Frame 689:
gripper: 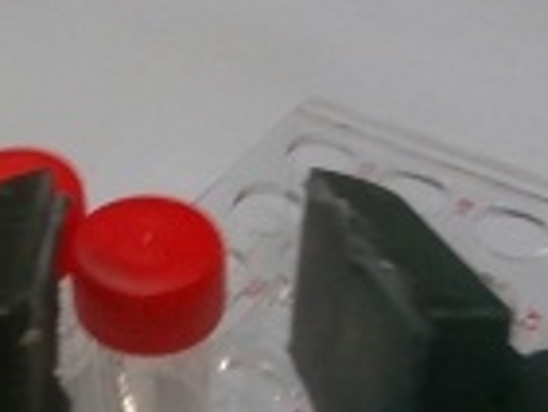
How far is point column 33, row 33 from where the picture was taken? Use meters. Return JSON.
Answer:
{"result_m": 0.40}
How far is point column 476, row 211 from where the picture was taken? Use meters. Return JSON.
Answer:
{"result_m": 0.20}
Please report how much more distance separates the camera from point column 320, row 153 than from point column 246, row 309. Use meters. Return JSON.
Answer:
{"result_m": 0.04}
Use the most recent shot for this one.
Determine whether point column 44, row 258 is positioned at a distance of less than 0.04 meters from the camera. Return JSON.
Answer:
{"result": false}
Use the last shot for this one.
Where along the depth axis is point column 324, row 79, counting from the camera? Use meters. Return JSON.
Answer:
{"result_m": 0.37}
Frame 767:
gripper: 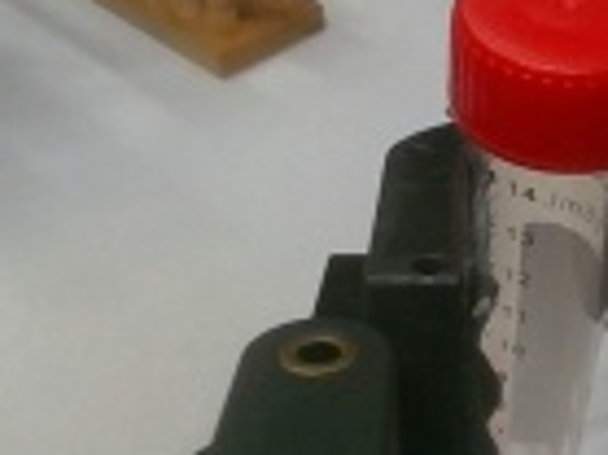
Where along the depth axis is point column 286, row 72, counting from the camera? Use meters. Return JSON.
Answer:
{"result_m": 0.47}
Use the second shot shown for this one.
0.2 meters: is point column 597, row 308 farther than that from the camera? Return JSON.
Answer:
{"result": false}
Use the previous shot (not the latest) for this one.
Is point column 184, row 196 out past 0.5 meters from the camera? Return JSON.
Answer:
{"result": false}
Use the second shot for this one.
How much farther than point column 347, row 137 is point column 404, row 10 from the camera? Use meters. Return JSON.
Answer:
{"result_m": 0.08}
